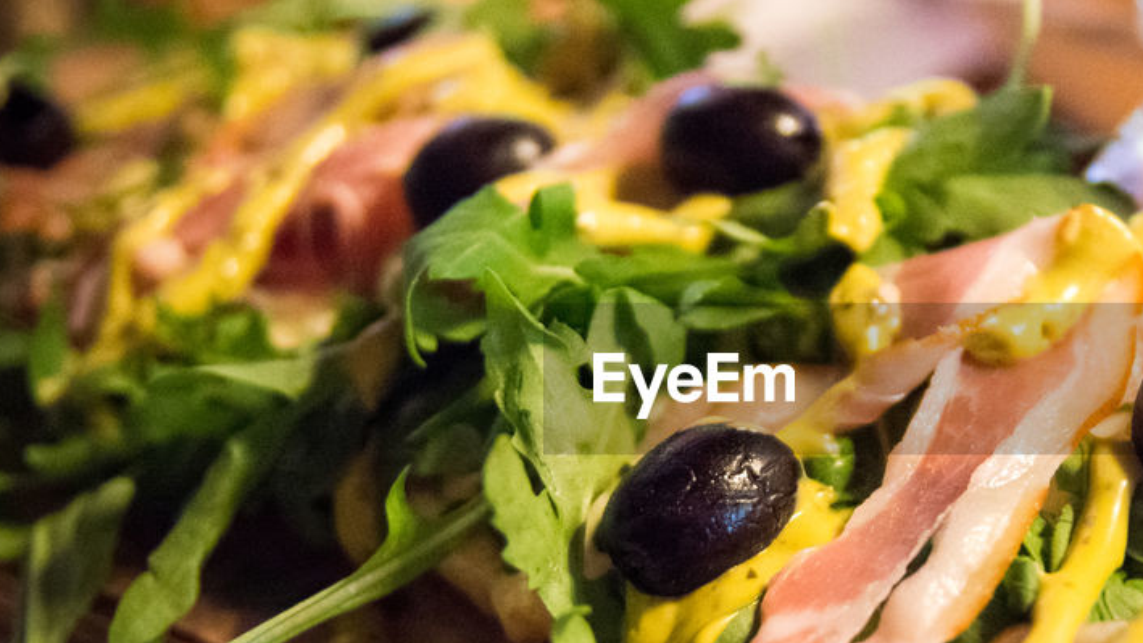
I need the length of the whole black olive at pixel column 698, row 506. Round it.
The actual length of the whole black olive at pixel column 698, row 506 is close to 1in.
